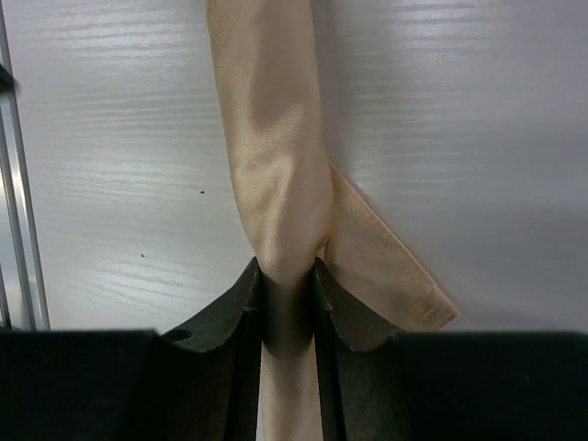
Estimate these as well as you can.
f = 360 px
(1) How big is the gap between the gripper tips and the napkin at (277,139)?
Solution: approx. 2.2 inches
